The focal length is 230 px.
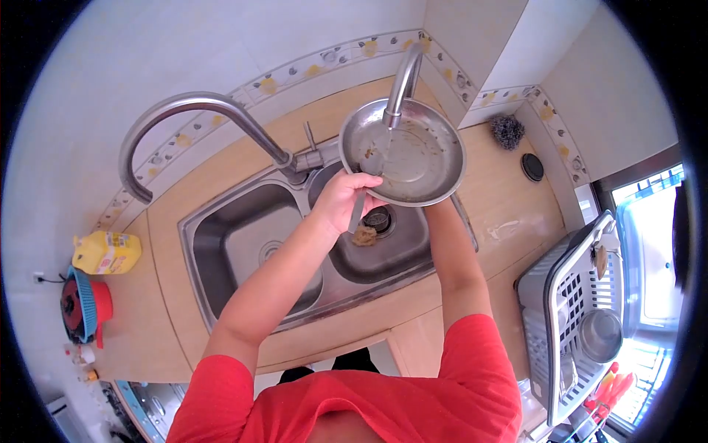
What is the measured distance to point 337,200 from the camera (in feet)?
0.966

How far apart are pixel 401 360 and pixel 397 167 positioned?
0.396 metres

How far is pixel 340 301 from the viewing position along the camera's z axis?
1.556 ft

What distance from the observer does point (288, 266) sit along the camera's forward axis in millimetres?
294

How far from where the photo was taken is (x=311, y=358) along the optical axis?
1.499 ft

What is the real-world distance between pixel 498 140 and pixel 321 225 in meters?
0.479

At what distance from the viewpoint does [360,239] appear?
1.970 ft

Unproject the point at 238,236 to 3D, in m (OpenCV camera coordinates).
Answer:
(-0.334, 0.003, 0.650)

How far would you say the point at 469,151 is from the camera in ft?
1.571

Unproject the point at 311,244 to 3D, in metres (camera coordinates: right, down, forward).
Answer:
(-0.046, 0.012, 0.301)

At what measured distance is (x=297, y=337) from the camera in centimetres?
46.4

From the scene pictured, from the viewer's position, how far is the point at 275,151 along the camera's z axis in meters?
0.373

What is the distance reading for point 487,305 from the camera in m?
0.284

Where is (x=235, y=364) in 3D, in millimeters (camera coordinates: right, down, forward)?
(-127, 148, 206)
